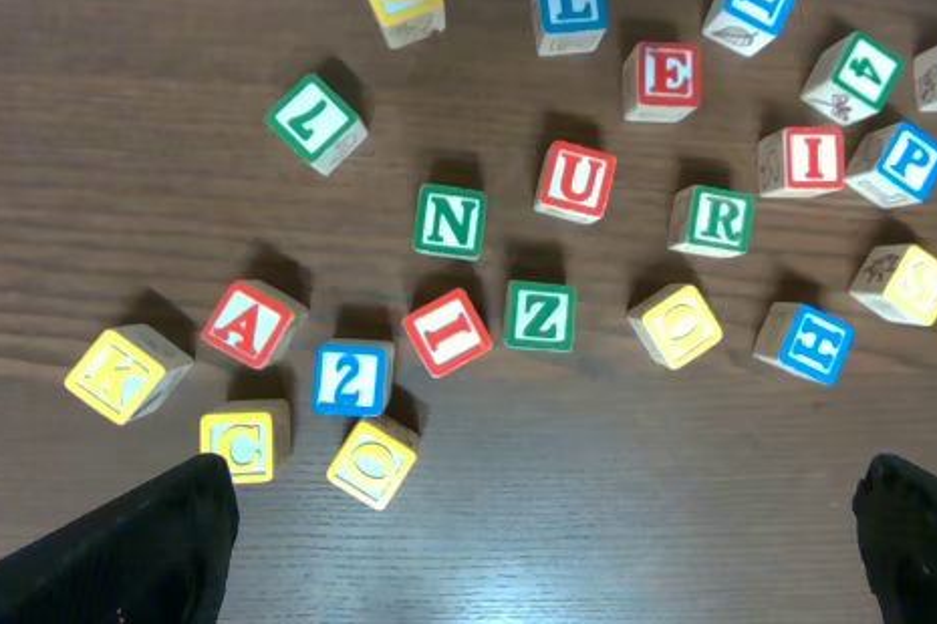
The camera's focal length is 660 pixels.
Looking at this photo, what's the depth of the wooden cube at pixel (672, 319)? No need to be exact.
30 cm.
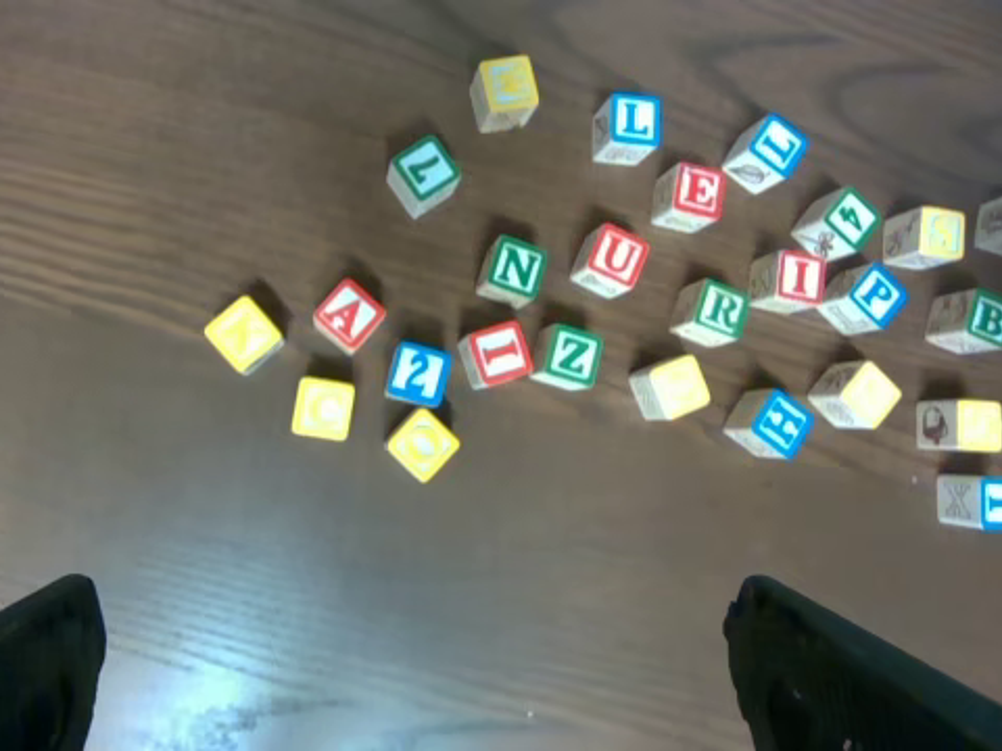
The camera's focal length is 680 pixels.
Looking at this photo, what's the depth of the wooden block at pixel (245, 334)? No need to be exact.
36 cm.
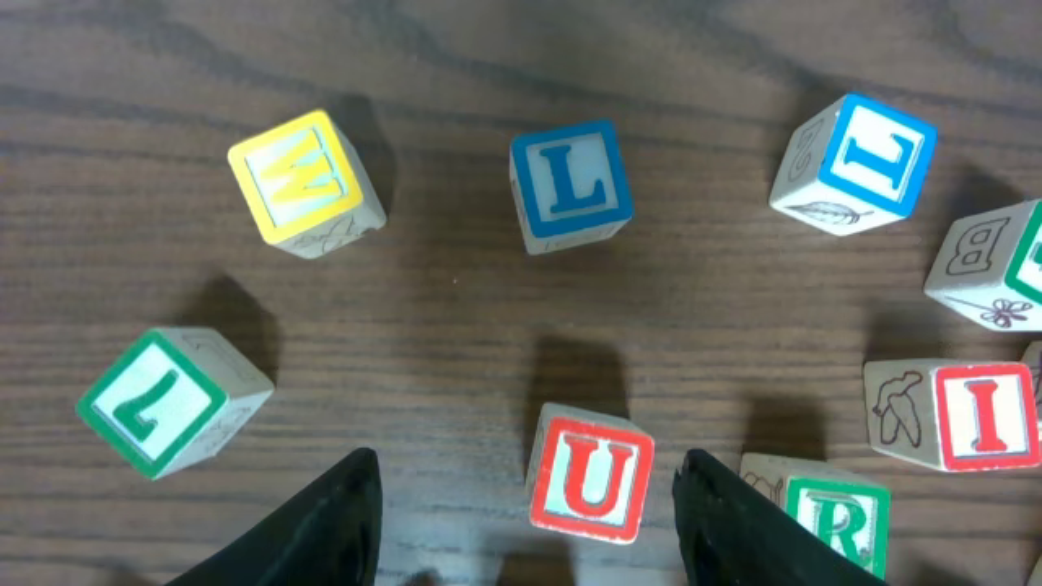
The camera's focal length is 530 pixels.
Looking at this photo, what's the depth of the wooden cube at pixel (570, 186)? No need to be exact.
15 cm.
